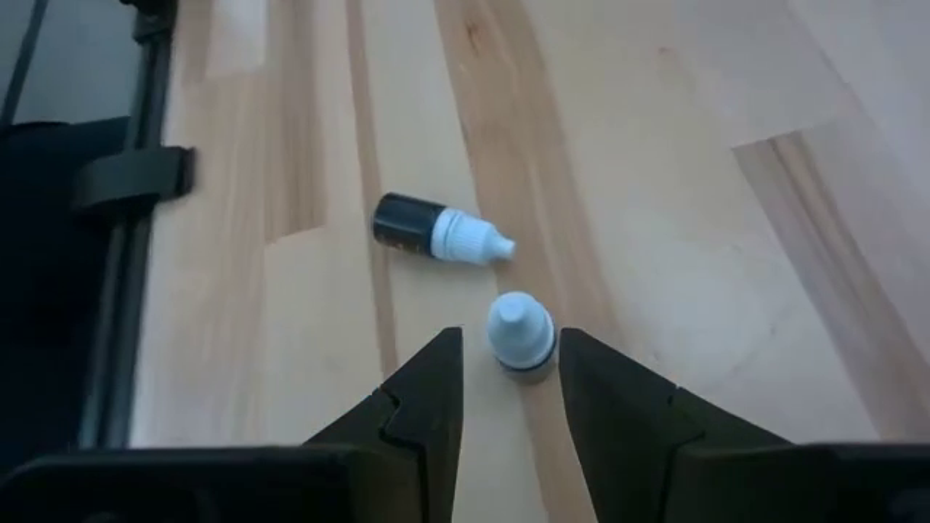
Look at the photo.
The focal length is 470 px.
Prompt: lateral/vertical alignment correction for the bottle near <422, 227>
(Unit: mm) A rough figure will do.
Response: left by 25, up by 12

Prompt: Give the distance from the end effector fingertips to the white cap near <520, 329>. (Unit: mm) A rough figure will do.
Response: 4

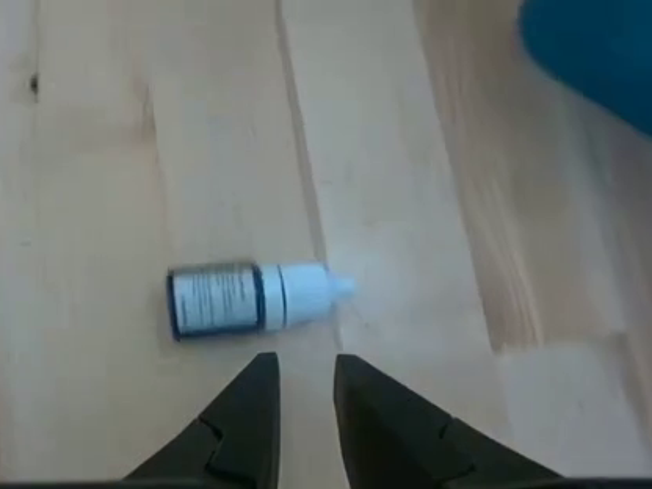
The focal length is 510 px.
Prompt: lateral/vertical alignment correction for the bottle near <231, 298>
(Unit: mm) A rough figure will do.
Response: left by 18, up by 6

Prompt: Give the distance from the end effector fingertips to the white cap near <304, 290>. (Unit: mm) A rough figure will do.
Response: 33

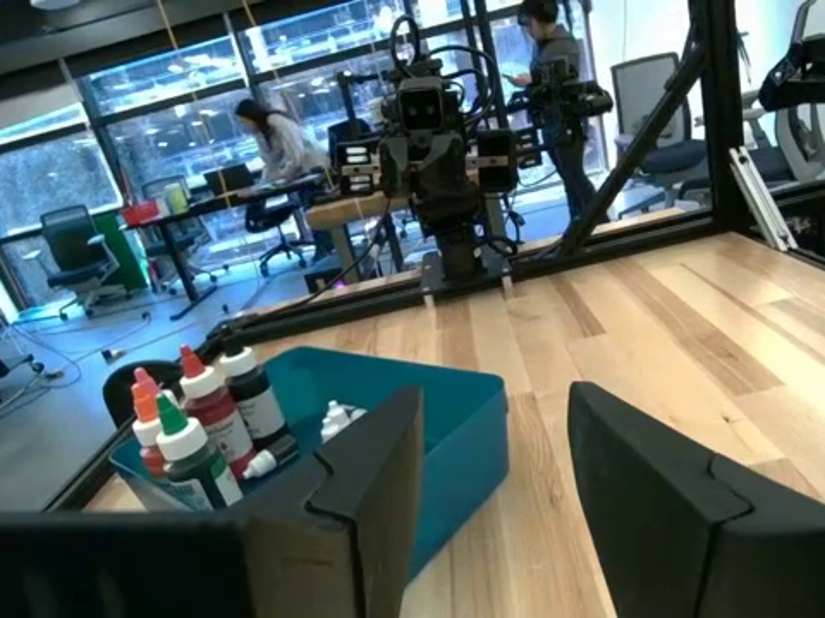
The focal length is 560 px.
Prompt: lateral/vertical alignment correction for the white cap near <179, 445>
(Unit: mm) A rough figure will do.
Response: left by 179, down by 140

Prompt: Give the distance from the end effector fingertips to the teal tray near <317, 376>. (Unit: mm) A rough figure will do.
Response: 440

